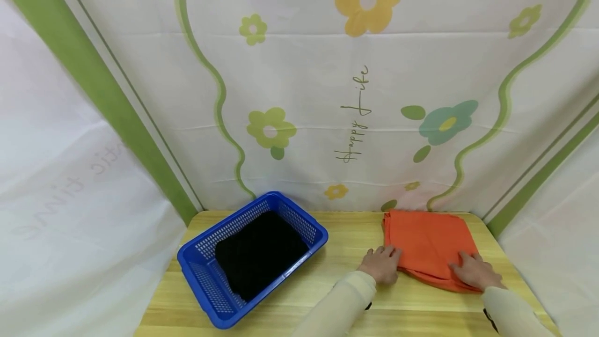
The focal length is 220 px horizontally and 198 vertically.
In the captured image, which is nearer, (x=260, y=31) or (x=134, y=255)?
(x=260, y=31)

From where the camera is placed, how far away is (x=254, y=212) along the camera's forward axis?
71.4cm

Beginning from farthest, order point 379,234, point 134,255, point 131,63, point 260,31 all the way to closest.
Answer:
point 379,234
point 134,255
point 131,63
point 260,31

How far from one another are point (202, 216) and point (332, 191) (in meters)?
0.501

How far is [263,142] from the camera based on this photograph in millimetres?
560

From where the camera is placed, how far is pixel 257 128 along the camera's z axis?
528 millimetres

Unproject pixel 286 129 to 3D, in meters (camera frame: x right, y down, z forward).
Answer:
(-0.033, -0.105, 0.528)

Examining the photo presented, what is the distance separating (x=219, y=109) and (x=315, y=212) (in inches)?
20.13

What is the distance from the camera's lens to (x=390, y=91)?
1.454 feet

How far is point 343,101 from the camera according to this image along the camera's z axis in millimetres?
467

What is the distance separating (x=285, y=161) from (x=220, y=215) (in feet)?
1.399

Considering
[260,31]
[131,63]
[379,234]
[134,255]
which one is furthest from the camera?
[379,234]

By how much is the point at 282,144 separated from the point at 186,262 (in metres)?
0.423

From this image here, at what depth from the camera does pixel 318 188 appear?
70.1 centimetres

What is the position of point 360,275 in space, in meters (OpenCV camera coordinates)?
(0.125, 0.244, 0.450)

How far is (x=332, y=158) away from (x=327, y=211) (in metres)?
0.289

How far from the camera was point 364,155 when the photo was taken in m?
0.587

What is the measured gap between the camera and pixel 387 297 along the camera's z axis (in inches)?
22.51

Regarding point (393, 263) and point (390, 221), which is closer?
point (393, 263)

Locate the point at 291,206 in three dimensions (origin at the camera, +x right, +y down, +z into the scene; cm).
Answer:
(-2.9, 13.3, 69.9)

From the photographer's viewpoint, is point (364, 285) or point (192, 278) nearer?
point (364, 285)

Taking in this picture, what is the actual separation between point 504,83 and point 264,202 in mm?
688

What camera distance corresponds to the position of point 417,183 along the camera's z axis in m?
0.677
